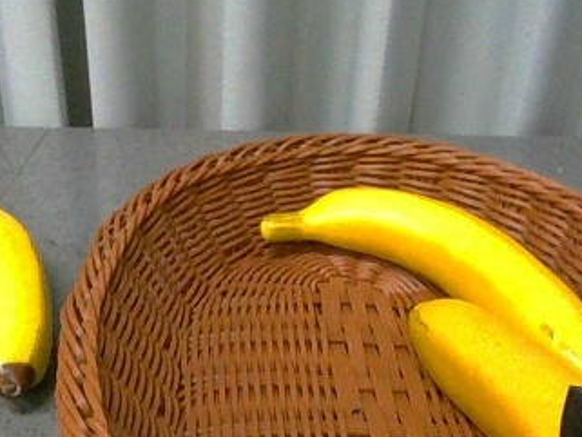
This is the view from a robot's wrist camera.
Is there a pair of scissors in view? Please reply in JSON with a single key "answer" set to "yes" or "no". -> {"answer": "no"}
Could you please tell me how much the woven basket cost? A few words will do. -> I can't tell from the photo.
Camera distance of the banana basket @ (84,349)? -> 0.255 m
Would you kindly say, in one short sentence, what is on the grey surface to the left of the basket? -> A yellow, banana-like object is on the grey surface to the left of the basket.
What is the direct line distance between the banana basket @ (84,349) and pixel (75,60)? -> 0.423 m
